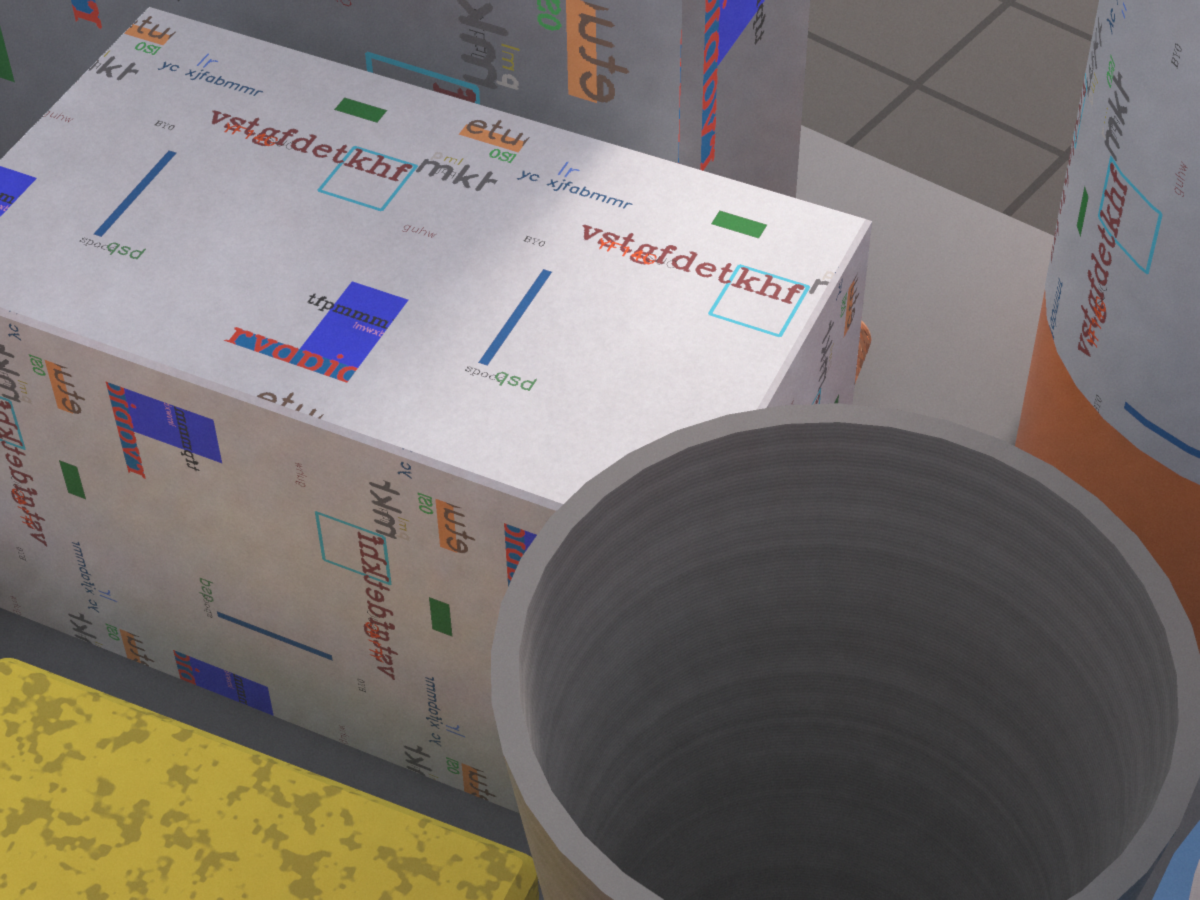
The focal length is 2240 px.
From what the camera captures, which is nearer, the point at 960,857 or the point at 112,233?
the point at 960,857

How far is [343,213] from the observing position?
12.74 inches

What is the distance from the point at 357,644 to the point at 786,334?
0.08m

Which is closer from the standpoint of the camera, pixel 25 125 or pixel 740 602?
pixel 740 602

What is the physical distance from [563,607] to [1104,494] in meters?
0.13

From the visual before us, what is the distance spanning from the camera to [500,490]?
289 millimetres

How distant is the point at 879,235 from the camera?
43.3cm

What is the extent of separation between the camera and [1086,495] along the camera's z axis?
0.26 m

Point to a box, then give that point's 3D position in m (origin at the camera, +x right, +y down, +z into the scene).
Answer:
[357, 368], at (-0.033, -0.011, 0.303)

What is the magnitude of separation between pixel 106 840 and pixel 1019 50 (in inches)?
10.42

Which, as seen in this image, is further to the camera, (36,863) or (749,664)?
(36,863)

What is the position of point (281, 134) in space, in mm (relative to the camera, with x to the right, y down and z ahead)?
(-48, -47, 335)

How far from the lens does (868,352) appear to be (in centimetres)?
41.2

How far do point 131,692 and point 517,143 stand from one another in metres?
0.11

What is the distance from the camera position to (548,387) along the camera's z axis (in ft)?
0.98

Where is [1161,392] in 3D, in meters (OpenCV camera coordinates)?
(0.083, -0.008, 0.331)

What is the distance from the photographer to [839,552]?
0.910 feet

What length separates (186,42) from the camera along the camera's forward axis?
0.35 meters
